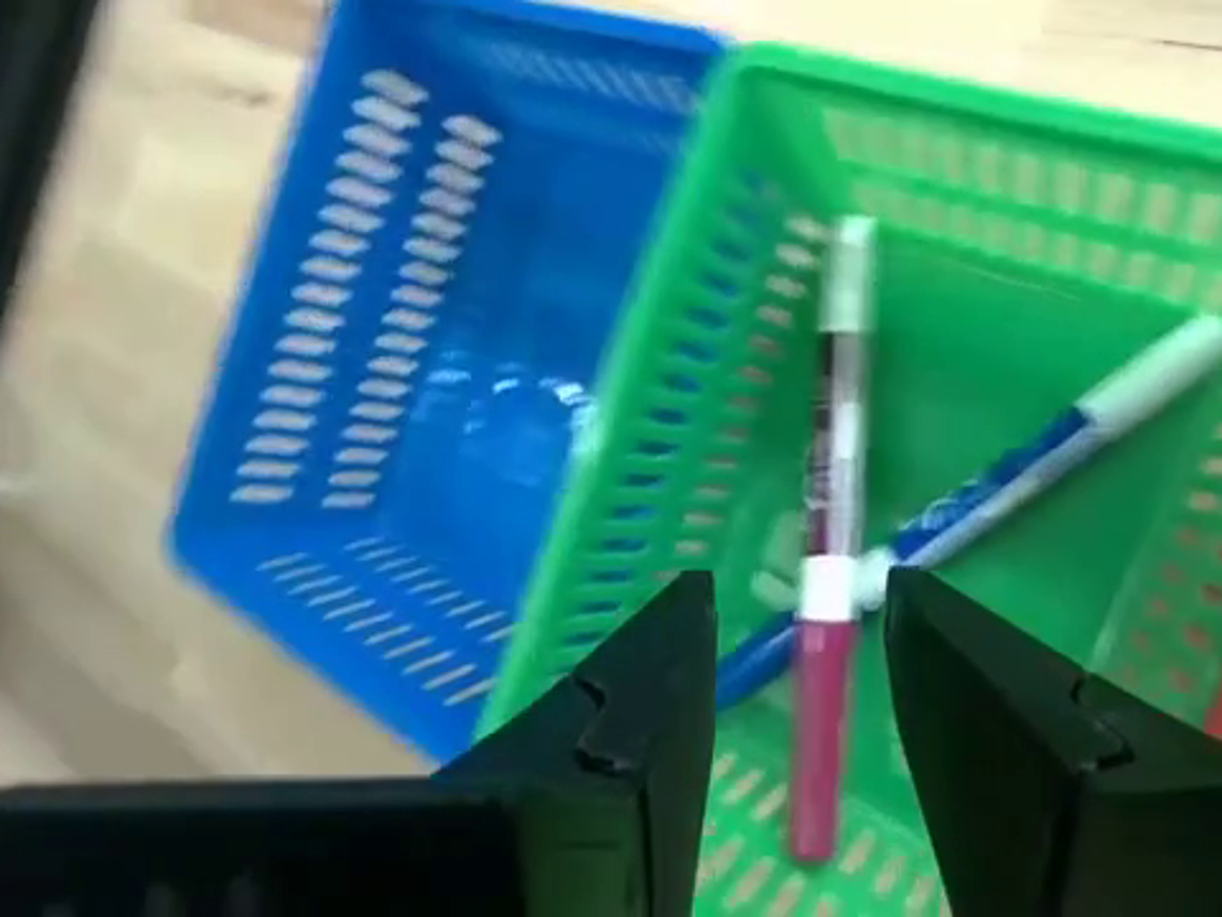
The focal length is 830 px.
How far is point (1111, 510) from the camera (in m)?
0.169
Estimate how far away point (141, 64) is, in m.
0.329
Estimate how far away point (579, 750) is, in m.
0.062
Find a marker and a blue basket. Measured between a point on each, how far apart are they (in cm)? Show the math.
Marker: pixel (826, 635), depth ≈ 16.8 cm
Blue basket: pixel (497, 113), depth ≈ 22.9 cm
Difference in the image plane ≈ 15.7 cm
Depth difference = 22.9 − 16.8 = 6.1 cm
Total distance = √(difference in the image plane² + depth difference²) = √(15.7² + 6.1²) = 16.8 cm
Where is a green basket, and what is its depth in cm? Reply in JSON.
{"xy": [1080, 220], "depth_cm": 14.6}
